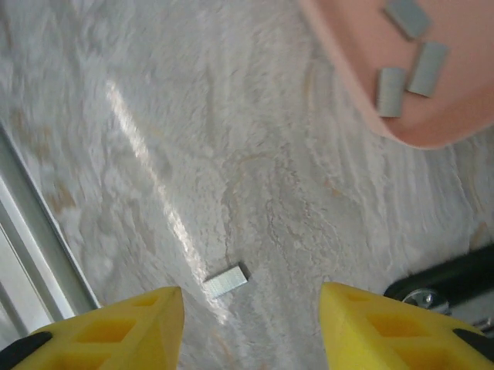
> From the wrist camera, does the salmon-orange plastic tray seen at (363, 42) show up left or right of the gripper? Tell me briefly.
Right!
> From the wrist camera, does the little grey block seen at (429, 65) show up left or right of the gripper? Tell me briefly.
Right!
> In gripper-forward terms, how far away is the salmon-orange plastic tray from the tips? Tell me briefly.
Estimated 4.4 inches.
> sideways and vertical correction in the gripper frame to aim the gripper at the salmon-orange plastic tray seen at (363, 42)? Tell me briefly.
It's 2.4 inches to the right and 2.9 inches up.
